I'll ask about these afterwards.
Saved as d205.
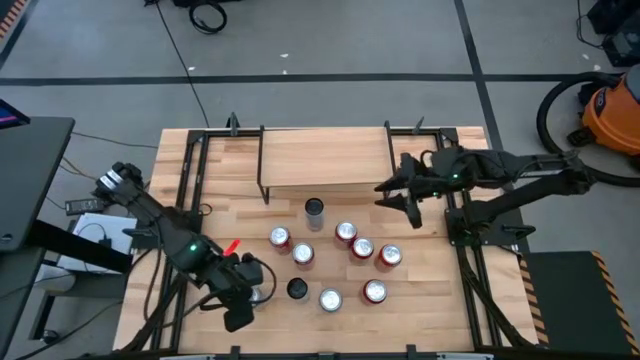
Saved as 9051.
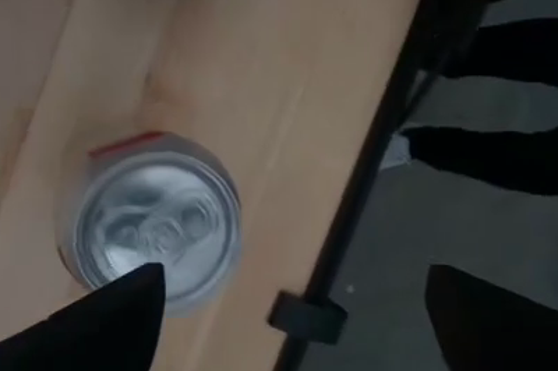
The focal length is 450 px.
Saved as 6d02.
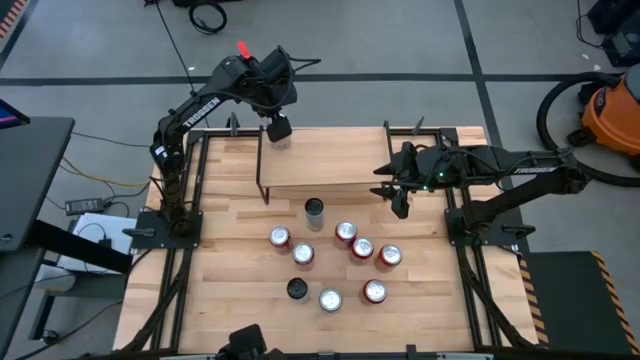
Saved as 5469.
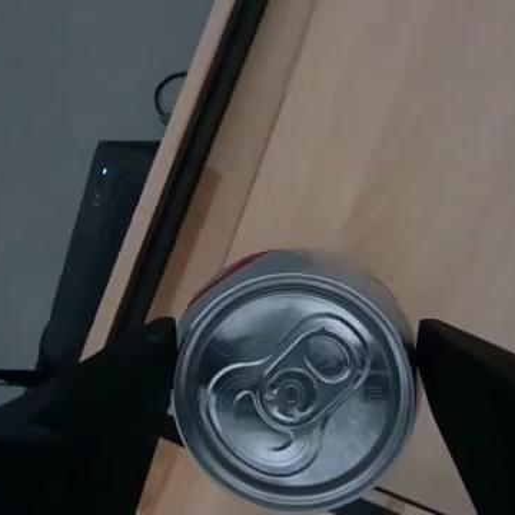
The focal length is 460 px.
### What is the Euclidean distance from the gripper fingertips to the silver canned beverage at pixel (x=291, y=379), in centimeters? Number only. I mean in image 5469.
1.1

